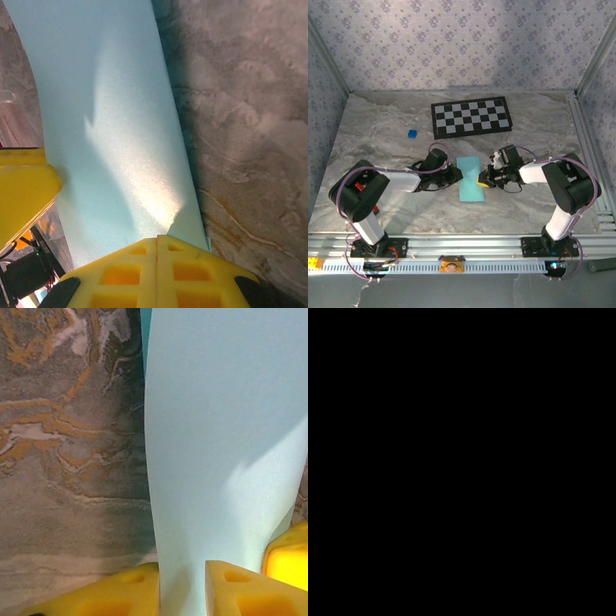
how far in front of the tool tip is the paper at [241, 419], along the approach
A: 4.3 centimeters
B: 20.1 centimeters
C: 2.0 centimeters
D: 9.3 centimeters
A
Sideways adjustment for the paper at [241, 419]?
A: right by 2.1 centimeters
B: left by 2.1 centimeters
A
Up or down in the image to point at the paper at [241, 419]?
A: down
B: up
B
